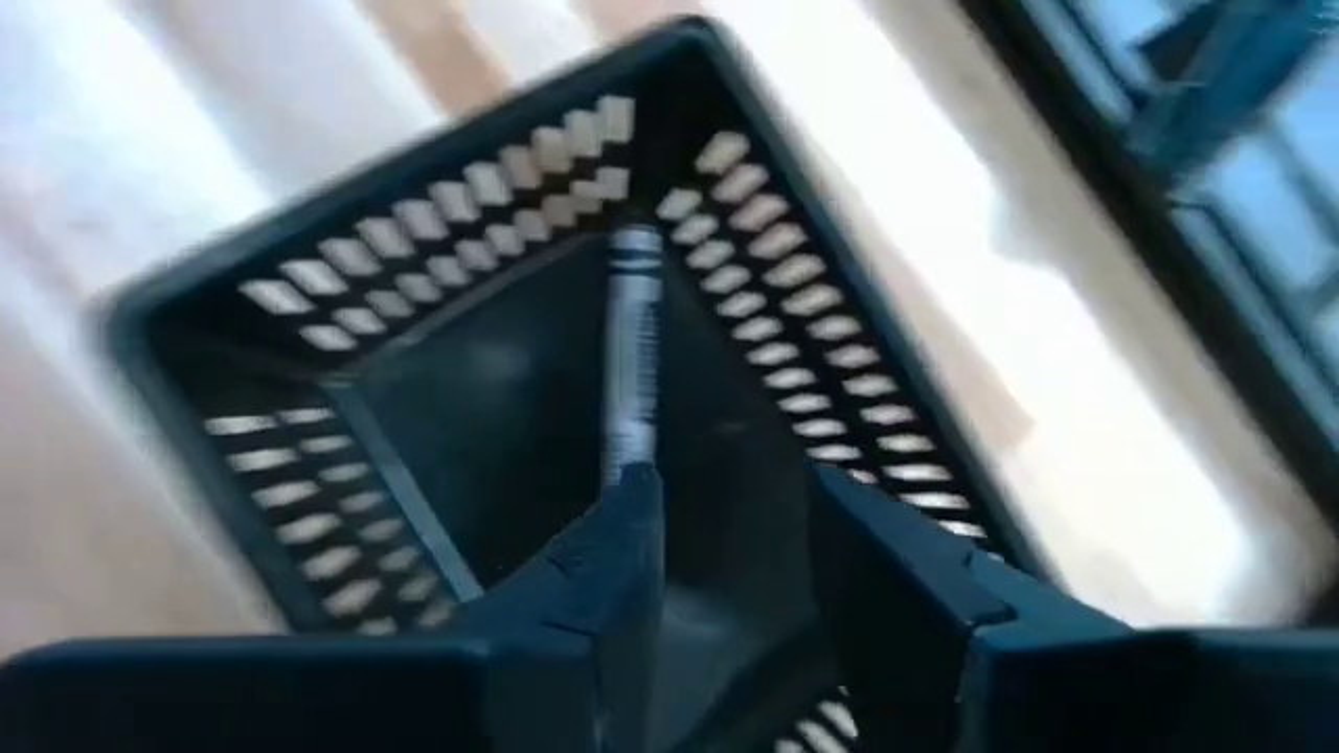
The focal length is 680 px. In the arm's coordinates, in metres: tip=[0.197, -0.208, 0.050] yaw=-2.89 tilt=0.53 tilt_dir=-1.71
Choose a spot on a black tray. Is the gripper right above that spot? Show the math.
Black tray: pixel (275, 398)
Spot straight below the gripper: (673, 483)
Offset right in the picture ≈ -0.081 m
Offset up in the picture ≈ 0.017 m
Picture right, in the arm's axes = (cos(yaw), sin(yaw)) = (cos(-2.89), sin(-2.89)) = (-0.969, -0.249)
Picture up, in the arm's axes = (-sin(yaw), cos(yaw)) = (0.249, -0.969)
Move = offset right · picture right + offset up · picture up = -0.081 · (-0.969, -0.249) + 0.017 · (0.249, -0.969) = (0.083, 0.004) m
Goal = tip + move = (0.197, -0.208) + (0.083, 0.004) = (0.280, -0.204) m
Length of the move = √(0.083² + 0.004²) = 0.083 m
Lined up (within 0.02 m)? 0.083 ≥ 0.02, so no
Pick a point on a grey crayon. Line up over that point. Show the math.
Grey crayon: pixel (630, 356)
Spot straight below the gripper: (673, 483)
Offset right in the picture ≈ -0.012 m
Offset up in the picture ≈ 0.030 m
Picture right, in the arm's axes = (cos(yaw), sin(yaw)) = (cos(-2.89), sin(-2.89)) = (-0.969, -0.249)
Picture up, in the arm's axes = (-sin(yaw), cos(yaw)) = (0.249, -0.969)
Move = offset right · picture right + offset up · picture up = -0.012 · (-0.969, -0.249) + 0.030 · (0.249, -0.969) = (0.019, -0.026) m
Goal = tip + move = (0.197, -0.208) + (0.019, -0.026) = (0.216, -0.234) m
Length of the move = √(0.019² + (-0.026)²) = 0.032 m
Lined up before moving (within 0.02 m)? 0.032 ≥ 0.02, so no
